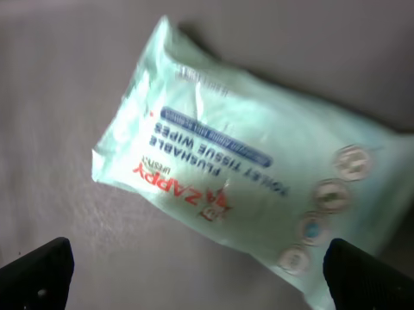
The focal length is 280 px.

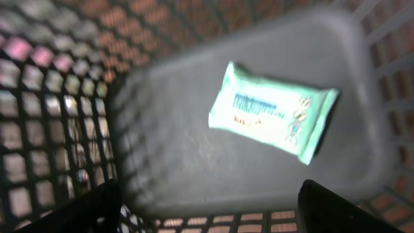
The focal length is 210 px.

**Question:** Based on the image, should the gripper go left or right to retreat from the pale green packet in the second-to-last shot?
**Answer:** Left

